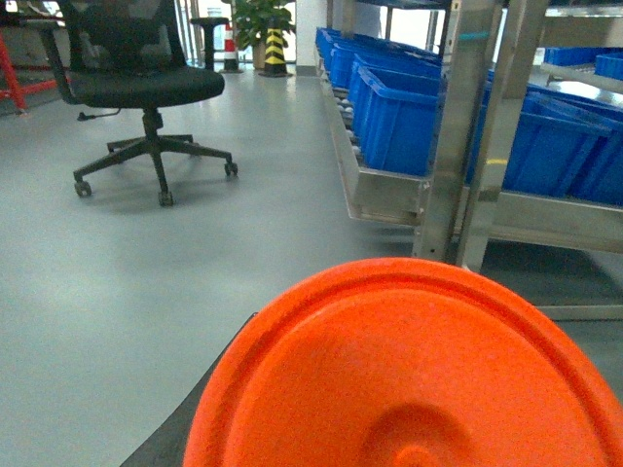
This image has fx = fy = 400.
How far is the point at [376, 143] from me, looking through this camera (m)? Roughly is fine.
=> Roughly 0.80 meters.
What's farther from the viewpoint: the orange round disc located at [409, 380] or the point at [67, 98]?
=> The point at [67, 98].
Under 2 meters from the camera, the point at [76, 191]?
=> Yes.
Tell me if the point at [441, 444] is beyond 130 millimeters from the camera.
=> No.
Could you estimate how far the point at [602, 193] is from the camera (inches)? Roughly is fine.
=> Roughly 34 inches.
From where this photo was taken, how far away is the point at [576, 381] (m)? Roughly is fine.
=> Roughly 0.08 meters.
